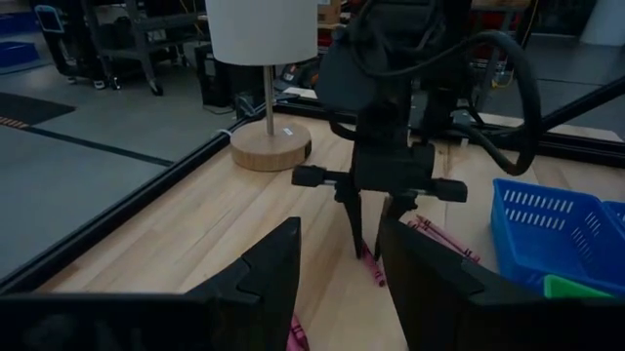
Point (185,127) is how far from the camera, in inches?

104.3

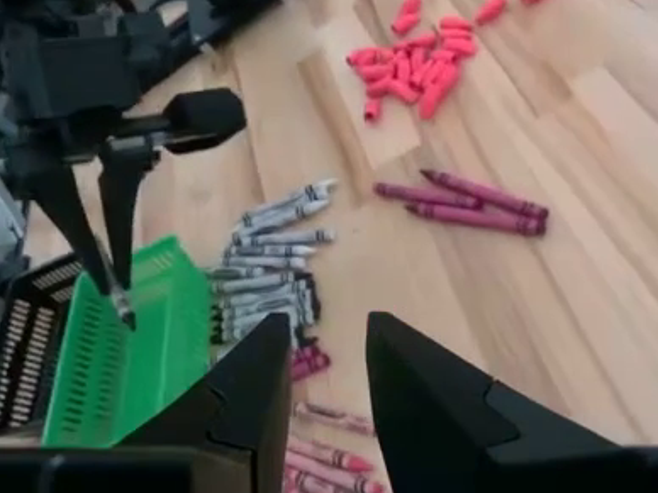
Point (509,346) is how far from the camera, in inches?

12.1

